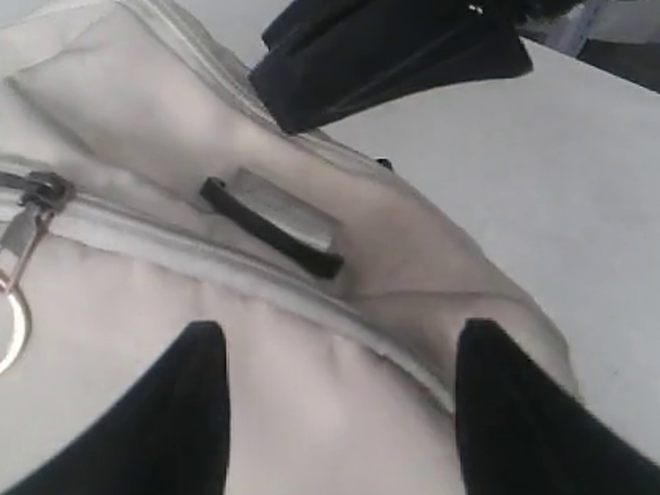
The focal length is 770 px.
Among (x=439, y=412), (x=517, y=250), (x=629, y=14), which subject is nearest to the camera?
(x=439, y=412)

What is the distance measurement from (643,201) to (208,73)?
33.4 cm

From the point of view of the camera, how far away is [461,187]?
0.456 metres

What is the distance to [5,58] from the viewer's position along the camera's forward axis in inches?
10.35

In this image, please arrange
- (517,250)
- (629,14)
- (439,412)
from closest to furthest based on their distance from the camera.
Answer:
1. (439,412)
2. (517,250)
3. (629,14)

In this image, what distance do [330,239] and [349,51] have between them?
0.057m

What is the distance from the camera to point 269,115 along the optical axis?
10.00 inches

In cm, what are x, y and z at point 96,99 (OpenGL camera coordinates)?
(-7.2, 4.6, -23.6)

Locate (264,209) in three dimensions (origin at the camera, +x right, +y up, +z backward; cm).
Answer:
(-1.9, 1.1, -22.9)

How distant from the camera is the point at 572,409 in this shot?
91mm

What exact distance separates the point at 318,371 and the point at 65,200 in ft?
0.262

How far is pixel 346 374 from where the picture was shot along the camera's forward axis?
190mm

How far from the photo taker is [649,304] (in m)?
0.427

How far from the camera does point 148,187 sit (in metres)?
0.219

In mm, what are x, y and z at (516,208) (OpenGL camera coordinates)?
(109, 23, -455)

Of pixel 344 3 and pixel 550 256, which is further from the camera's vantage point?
pixel 550 256

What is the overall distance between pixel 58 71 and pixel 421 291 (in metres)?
0.132

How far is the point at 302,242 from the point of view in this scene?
22.4cm

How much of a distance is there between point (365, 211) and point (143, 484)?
0.171m

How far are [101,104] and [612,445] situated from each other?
193 mm

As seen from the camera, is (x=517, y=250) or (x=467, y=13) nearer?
(x=467, y=13)

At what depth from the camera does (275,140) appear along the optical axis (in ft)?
0.816

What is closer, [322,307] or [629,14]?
[322,307]
